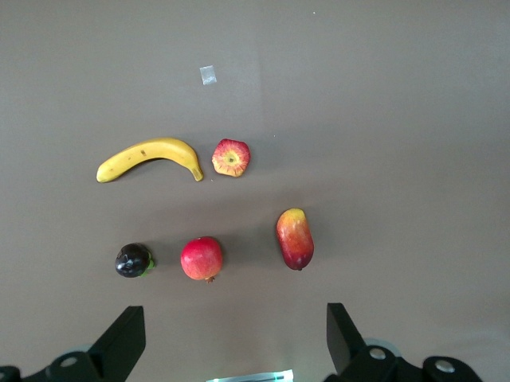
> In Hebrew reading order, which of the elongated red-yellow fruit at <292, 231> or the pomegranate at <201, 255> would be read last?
the pomegranate
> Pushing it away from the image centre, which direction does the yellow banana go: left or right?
left
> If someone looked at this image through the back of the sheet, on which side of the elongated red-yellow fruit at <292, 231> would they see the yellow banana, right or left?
right
